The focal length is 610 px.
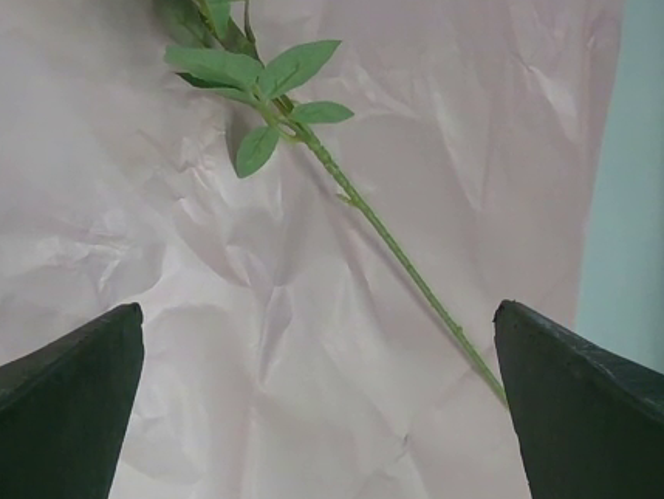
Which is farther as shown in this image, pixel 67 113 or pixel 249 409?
pixel 249 409

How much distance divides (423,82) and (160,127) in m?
0.18

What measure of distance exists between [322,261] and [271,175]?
5.7 cm

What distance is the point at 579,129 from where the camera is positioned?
475 millimetres

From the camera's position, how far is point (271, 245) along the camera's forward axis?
0.33 m

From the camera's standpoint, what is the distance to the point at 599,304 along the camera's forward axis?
495 millimetres

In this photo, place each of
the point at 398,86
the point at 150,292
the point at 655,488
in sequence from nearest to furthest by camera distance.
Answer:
1. the point at 655,488
2. the point at 150,292
3. the point at 398,86

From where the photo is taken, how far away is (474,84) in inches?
16.24

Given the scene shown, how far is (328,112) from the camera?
0.30 m

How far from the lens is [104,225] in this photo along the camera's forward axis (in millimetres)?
276

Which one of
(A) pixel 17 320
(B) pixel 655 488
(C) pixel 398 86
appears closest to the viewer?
(B) pixel 655 488

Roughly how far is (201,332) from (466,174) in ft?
0.69

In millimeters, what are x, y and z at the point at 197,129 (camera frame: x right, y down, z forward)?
(-67, -60, 301)

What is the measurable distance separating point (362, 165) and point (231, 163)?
0.09 m

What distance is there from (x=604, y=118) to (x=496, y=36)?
13.5 cm

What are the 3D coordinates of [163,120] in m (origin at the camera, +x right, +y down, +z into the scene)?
(-0.082, -0.063, 0.291)

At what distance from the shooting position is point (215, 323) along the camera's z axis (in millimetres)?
308

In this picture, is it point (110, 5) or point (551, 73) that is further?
point (551, 73)

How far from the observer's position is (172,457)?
29.4 cm

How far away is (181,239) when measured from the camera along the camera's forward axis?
11.69 inches

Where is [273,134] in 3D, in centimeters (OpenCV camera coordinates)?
(-3.0, -6.0, 31.1)

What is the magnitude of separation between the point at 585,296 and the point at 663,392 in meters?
0.42

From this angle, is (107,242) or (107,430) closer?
(107,430)
